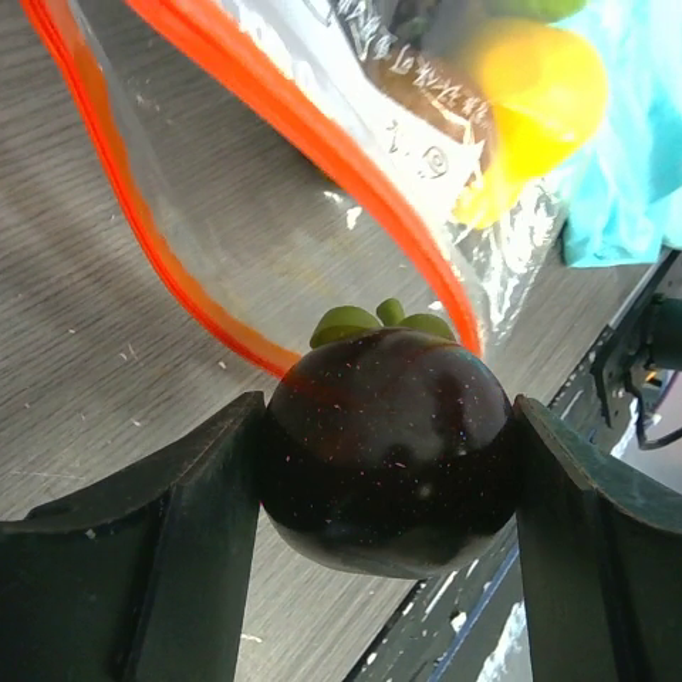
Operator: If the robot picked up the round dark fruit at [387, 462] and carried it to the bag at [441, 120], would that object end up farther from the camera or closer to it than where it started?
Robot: farther
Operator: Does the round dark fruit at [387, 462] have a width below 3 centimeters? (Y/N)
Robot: N
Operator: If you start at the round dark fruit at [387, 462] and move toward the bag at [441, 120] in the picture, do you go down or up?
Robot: up
